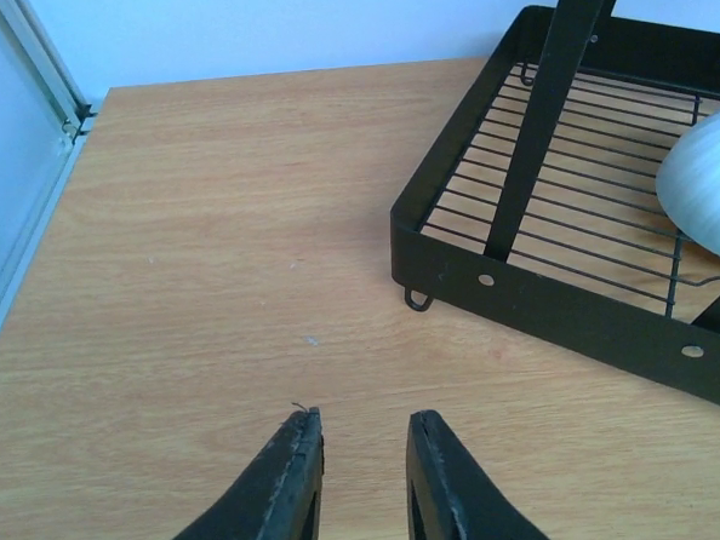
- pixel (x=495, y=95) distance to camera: 397 mm
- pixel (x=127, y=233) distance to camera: 349 mm
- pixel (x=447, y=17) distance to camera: 444 mm
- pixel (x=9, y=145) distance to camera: 403 mm
